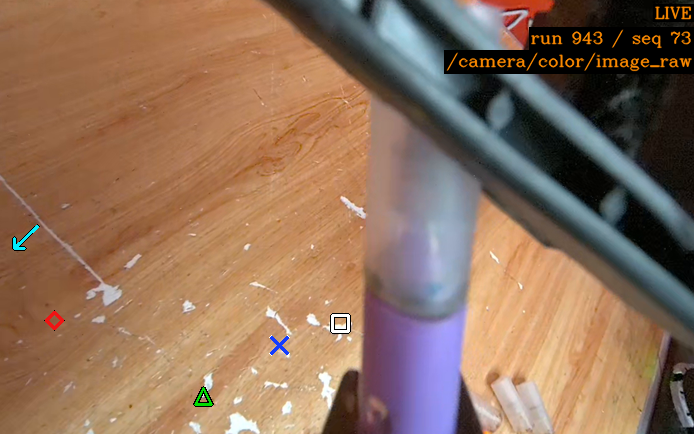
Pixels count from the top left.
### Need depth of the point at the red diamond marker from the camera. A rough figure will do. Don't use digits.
Ten inches.

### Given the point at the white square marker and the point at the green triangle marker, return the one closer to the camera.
The point at the green triangle marker.

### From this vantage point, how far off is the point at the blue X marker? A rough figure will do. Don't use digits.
Twelve inches.

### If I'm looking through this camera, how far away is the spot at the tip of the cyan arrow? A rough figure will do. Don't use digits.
Eleven inches.

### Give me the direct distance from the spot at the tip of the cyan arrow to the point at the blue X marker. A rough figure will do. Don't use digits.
Six inches.

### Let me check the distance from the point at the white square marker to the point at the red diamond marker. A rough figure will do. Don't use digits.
Seven inches.

